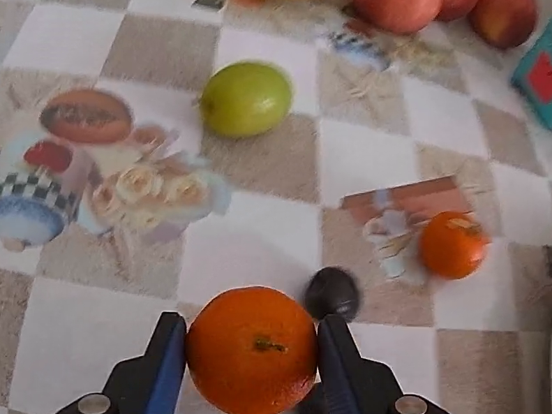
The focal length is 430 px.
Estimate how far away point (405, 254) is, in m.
0.221
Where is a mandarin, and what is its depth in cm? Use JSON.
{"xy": [252, 341], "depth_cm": 11.0}
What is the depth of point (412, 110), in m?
0.274
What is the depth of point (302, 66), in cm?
26.9
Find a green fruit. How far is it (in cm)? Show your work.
Pixel: (245, 98)
Edge pixels: (200, 109), (291, 88)
Apparent size = sqrt((291 - 200)^2 + (109 - 88)^2) = 93 px
Actual size: about 4.9 cm
Distance = focal length * actual size / apparent size = 430 * 4.9 / 93 = 22.7 cm
